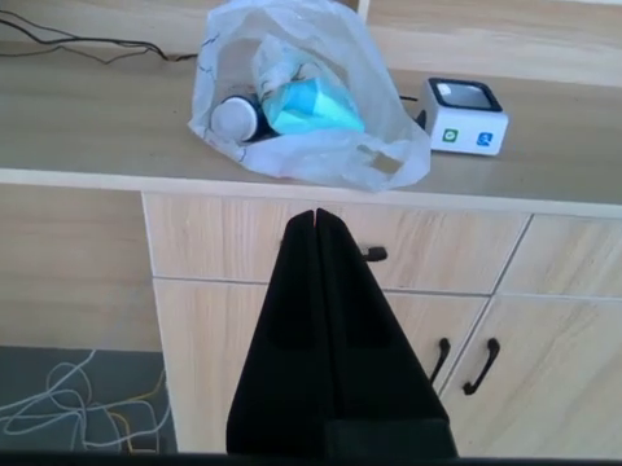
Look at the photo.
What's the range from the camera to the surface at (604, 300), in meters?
Around 0.610 meters

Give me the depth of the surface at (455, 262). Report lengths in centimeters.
Around 55.2 centimeters

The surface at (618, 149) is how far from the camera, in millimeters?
Around 661 millimeters

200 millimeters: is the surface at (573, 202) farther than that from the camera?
Yep

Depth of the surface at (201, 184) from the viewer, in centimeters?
Around 46.4 centimeters

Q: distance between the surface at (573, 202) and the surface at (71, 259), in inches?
Around 44.8 inches

